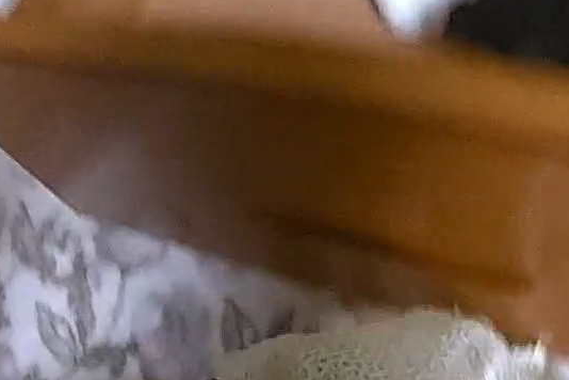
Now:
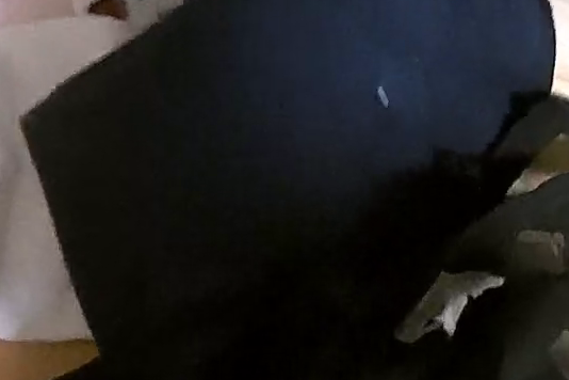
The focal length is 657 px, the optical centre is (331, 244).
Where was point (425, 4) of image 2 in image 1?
out of view
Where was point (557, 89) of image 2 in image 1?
out of view
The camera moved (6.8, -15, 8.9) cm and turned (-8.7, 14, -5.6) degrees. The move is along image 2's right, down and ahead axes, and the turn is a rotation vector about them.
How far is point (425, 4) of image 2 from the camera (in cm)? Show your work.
Same point in image 1: out of view, so can't triangulate
Depth: about 15.5 cm
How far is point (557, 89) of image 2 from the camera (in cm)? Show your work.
Same point in image 1: out of view, so can't triangulate
Depth: about 18.7 cm
